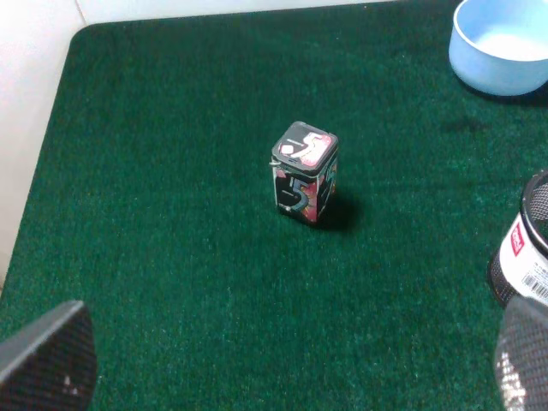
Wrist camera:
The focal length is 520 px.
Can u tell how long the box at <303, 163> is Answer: 0.084 m
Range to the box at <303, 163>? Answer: 0.399 m
